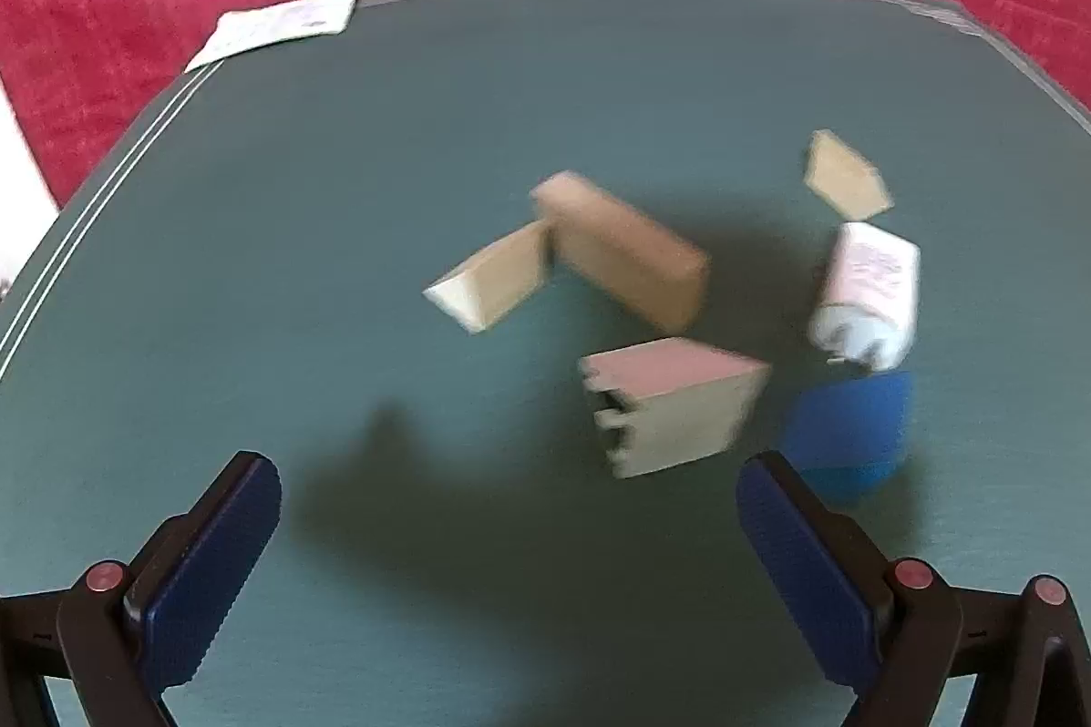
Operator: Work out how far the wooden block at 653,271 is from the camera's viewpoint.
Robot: about 15.3 centimeters
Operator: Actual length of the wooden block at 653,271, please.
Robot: about 6.3 centimeters
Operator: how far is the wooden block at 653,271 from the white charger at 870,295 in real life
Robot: about 6.8 centimeters
